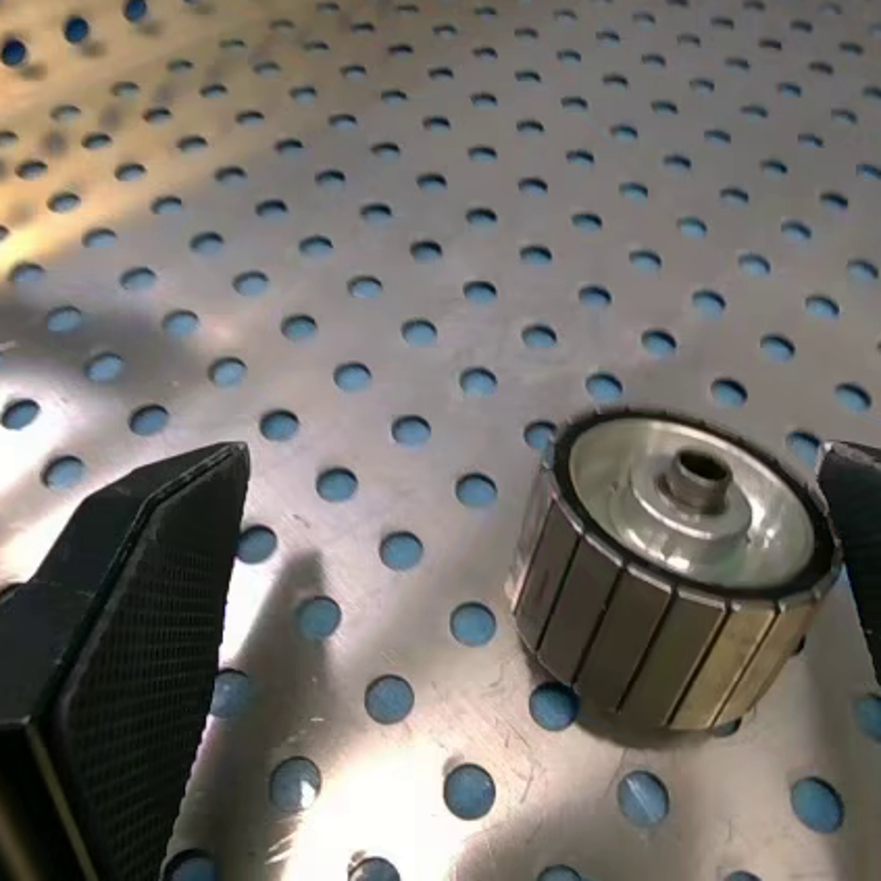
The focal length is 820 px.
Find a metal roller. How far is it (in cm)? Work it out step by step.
Pixel: (677, 567)
Opposite edges: (531, 495), (795, 646)
Apparent span = sqrt((795 - 531)**2 + (646 - 495)**2) = 304 px
Actual span ~ 3.6 cm
Depth = focal length * actual span / apparent span = 820 * 3.6 / 304 = 9.7 cm
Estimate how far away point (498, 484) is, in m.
0.132
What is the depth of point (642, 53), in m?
0.217
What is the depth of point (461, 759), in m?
0.105
